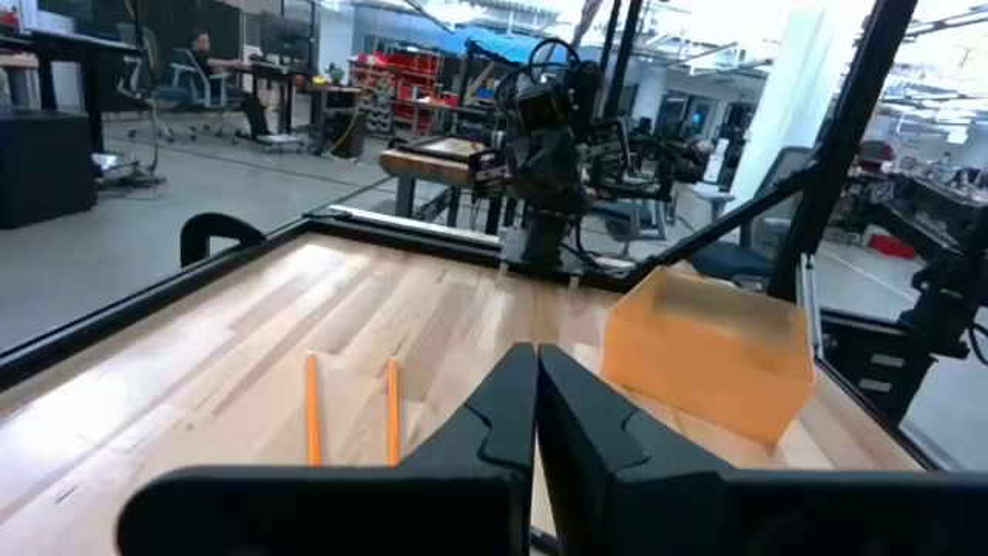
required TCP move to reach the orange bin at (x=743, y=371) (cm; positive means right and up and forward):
+20.4, -16.7, +28.9
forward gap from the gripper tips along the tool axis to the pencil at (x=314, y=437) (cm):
18.7
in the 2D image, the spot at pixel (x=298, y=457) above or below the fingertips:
below
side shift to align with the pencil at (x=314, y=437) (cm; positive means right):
-13.7
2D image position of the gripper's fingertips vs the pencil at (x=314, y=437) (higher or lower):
higher
